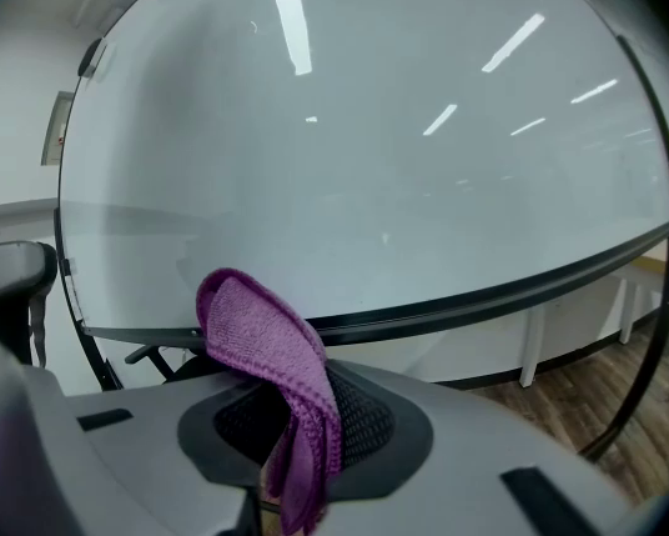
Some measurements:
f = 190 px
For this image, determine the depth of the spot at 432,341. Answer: about 0.786 meters
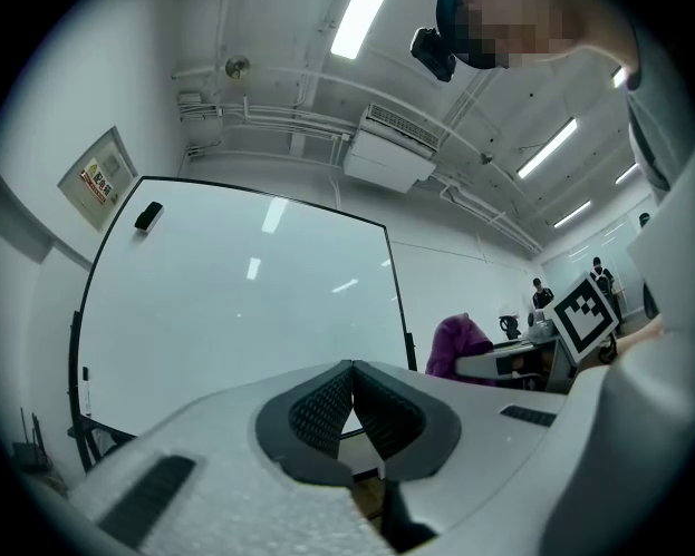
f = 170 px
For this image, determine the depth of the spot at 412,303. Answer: about 1.625 meters
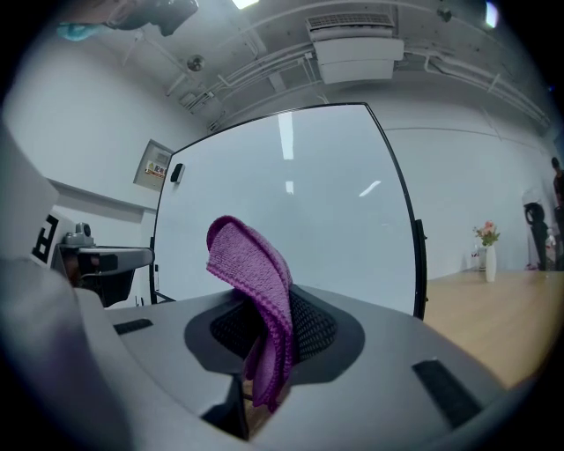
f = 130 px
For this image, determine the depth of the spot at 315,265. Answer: about 0.373 meters
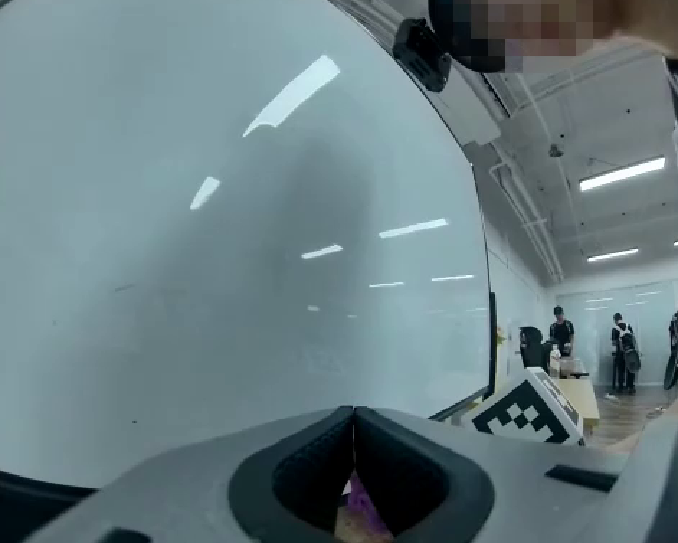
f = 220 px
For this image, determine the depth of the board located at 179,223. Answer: about 0.133 meters
